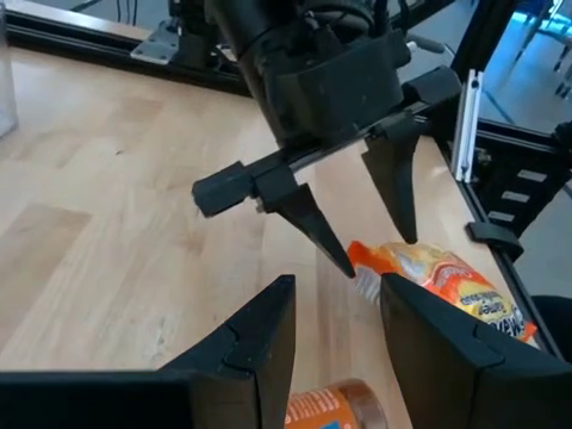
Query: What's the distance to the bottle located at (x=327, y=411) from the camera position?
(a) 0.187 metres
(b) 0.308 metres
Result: a
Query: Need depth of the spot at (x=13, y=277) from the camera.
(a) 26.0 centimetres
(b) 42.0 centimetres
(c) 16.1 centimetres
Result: a
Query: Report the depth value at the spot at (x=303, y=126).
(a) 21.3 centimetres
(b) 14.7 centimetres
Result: a
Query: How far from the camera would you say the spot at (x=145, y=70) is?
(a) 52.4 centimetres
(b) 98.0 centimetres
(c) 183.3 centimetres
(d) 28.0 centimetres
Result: a
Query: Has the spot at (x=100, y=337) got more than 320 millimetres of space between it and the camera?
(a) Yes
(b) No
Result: b
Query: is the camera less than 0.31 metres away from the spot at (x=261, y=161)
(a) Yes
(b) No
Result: a
